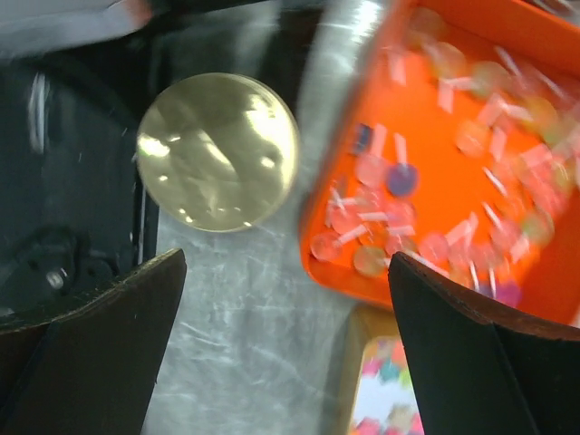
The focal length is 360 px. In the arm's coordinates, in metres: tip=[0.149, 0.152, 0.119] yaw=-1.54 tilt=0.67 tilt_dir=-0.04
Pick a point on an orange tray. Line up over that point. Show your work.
Orange tray: pixel (536, 36)
Where the gripper would land: (283, 208)
Gap right in the picture ≈ 0.150 m
Gap up in the picture ≈ 0.108 m
Picture right, in the arm's axes = (cos(yaw), sin(yaw)) = (cos(-1.54), sin(-1.54)) = (0.031, -1.000)
Picture up, in the arm's axes = (-sin(yaw), cos(yaw)) = (1.000, 0.031)
Move = gap right · picture right + gap up · picture up = 0.150 · (0.031, -1.000) + 0.108 · (1.000, 0.031) = (0.113, -0.147) m
Goal = tip + move = (0.149, 0.152) + (0.113, -0.147) = (0.262, 0.005) m
Distance to move = √(0.113² + (-0.147)²) = 0.185 m
Lined up before the move (within 0.02 m)? 0.185 ≥ 0.02, so no
